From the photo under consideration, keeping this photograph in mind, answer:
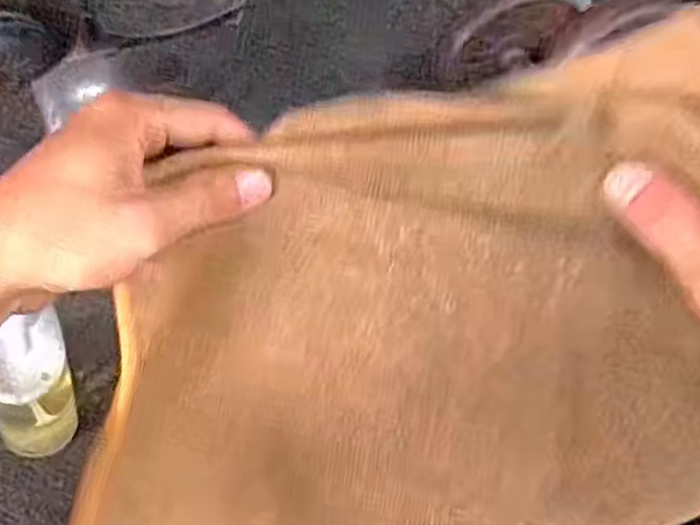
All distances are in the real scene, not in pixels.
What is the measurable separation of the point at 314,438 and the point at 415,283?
80mm

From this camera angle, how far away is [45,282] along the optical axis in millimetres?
253

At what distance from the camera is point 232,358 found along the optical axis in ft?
1.051

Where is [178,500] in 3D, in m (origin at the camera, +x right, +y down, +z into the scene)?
(-0.076, 0.105, 0.319)

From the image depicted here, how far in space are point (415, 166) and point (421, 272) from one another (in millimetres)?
43

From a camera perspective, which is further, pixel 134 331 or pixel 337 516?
pixel 337 516

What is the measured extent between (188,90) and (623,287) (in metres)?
0.612

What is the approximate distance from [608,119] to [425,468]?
15.7 cm

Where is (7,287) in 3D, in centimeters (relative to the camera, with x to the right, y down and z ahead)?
(-12.0, 0.9, 24.6)

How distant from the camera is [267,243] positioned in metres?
0.314

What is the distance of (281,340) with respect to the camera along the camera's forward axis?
0.322 m

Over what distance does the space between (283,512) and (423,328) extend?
101 mm

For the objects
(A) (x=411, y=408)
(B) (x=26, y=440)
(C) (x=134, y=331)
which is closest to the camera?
(C) (x=134, y=331)

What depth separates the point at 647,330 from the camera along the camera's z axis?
294mm

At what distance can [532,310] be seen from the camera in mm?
304

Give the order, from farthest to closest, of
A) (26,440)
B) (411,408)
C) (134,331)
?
1. (26,440)
2. (411,408)
3. (134,331)

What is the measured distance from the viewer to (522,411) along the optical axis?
0.310 meters

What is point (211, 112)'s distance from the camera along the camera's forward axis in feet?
1.015

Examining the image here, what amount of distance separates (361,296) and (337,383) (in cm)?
4.0

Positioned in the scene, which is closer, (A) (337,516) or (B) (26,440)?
(A) (337,516)

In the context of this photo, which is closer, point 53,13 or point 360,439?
point 360,439

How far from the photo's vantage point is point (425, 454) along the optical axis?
31.8 cm

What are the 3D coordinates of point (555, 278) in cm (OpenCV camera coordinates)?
(7.5, 0.6, 30.0)
